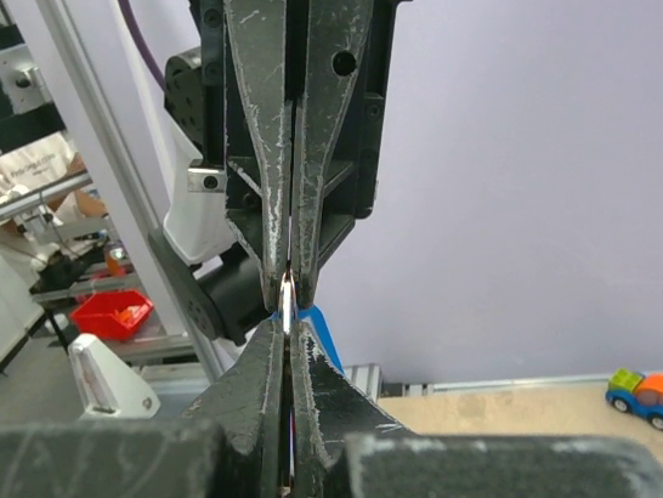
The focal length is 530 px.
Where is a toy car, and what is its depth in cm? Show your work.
Pixel: (656, 397)
Edges: (641, 417), (661, 374)
Size in the image = √((661 − 641)² + (417 − 374)²) = 47 px
Physical size ≈ 6.4 cm
Distance = focal length × physical size ÷ size in the image = 530 × 6.4 ÷ 47 = 72.2 cm
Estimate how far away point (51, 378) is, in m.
2.60
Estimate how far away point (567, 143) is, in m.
0.69
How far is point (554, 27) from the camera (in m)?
0.62
